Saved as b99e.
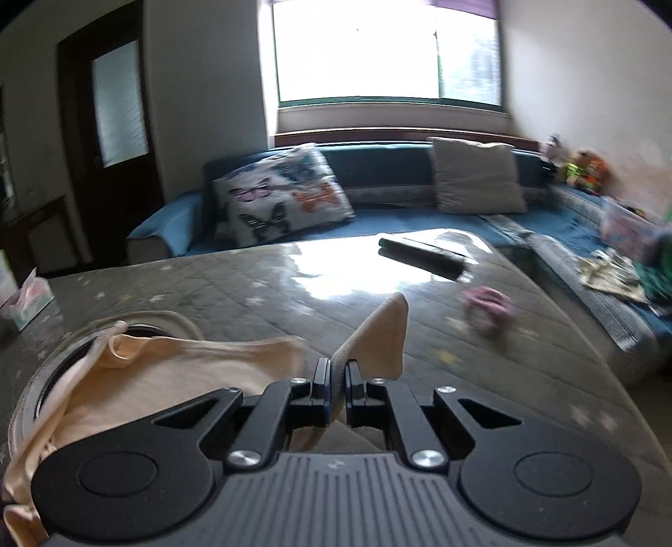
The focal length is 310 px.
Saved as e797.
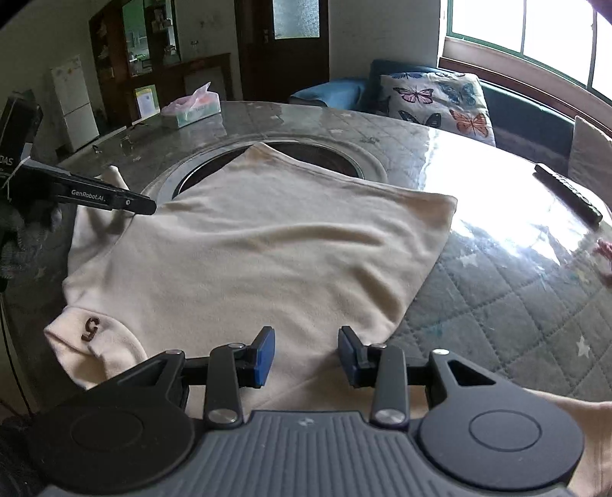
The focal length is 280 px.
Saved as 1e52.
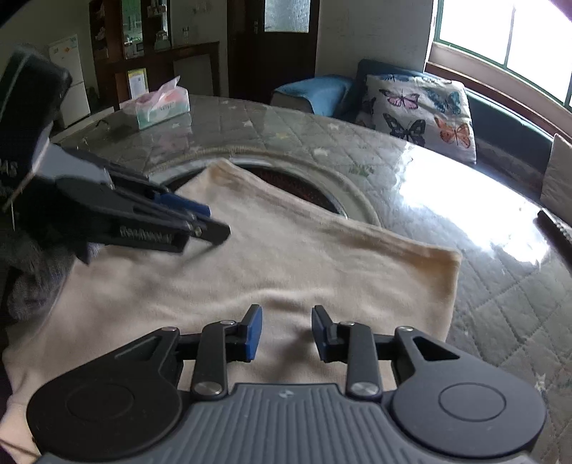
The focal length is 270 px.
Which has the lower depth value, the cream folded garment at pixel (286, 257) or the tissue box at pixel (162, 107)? The cream folded garment.
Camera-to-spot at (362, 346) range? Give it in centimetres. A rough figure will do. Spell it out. Eight centimetres.
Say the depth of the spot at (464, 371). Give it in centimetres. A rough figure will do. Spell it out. Six centimetres.
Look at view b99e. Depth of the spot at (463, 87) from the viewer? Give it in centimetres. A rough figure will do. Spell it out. Two hundred nineteen centimetres.
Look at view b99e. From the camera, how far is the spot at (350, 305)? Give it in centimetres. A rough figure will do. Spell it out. Forty centimetres.
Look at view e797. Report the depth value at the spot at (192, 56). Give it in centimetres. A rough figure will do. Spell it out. Two hundred seven centimetres.
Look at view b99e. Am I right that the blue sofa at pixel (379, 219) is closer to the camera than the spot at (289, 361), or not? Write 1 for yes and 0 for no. 0
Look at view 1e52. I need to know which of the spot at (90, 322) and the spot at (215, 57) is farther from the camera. The spot at (215, 57).
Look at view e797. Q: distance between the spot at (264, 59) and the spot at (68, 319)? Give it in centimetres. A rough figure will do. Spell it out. Two hundred sixty-nine centimetres.
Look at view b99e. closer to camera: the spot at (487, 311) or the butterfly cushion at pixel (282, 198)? The spot at (487, 311).
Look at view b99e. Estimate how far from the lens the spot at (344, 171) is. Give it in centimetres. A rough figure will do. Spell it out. One hundred seventy-three centimetres.
